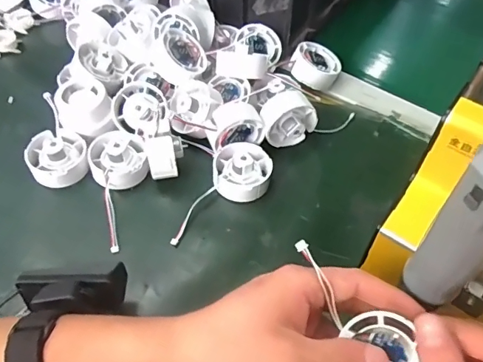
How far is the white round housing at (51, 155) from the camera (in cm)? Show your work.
Endpoints: (23, 157), (87, 157)
Physical size ≈ 6.1 cm
Size in the image = 87 - 23 = 64 px
Focal length ≈ 450 px
Distance from the camera = focal length * physical size / size in the image = 450 * 6.1 / 64 = 42.9 cm
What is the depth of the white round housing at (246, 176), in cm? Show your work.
Endpoints: (243, 142), (243, 203)
Physical size ≈ 5.7 cm
Size in the image = 203 - 142 = 61 px
Distance from the camera = focal length * physical size / size in the image = 450 * 5.7 / 61 = 42.0 cm
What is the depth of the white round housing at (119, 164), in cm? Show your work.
Endpoints: (87, 160), (147, 160)
Physical size ≈ 5.8 cm
Size in the image = 147 - 87 = 60 px
Distance from the camera = focal length * physical size / size in the image = 450 * 5.8 / 60 = 43.5 cm
